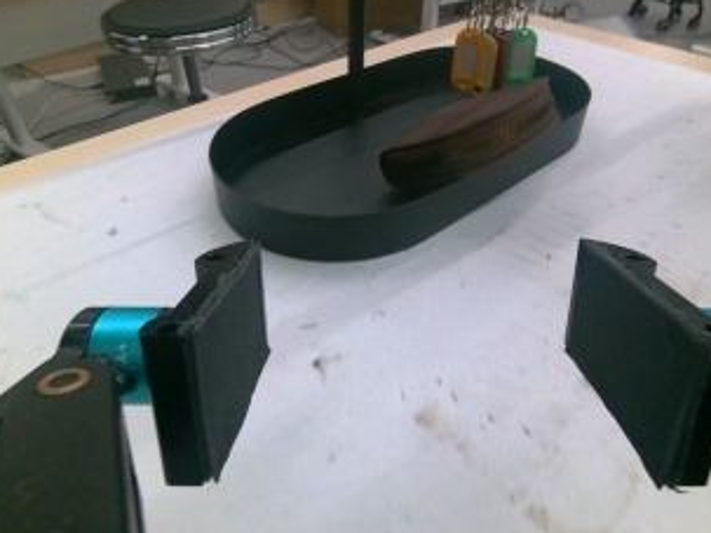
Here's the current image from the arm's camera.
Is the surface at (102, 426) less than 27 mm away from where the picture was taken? no
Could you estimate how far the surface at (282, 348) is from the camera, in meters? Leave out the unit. 0.226
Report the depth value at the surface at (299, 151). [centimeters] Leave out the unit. 35.6
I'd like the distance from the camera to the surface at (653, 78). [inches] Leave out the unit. 18.1
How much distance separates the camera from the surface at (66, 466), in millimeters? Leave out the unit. 54
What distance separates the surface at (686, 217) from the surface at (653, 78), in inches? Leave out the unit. 9.2
